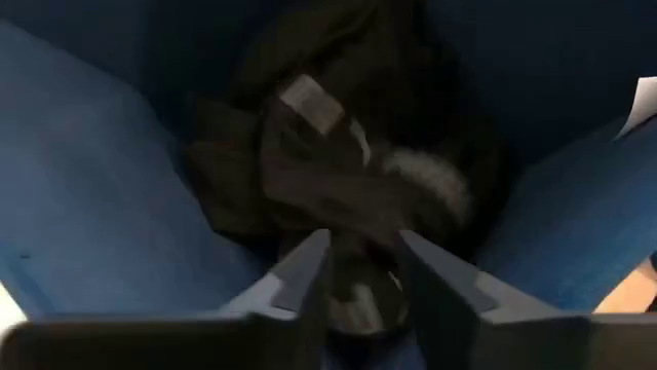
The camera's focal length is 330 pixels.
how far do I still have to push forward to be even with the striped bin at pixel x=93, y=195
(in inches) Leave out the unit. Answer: 3.4
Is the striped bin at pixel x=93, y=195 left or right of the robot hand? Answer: left
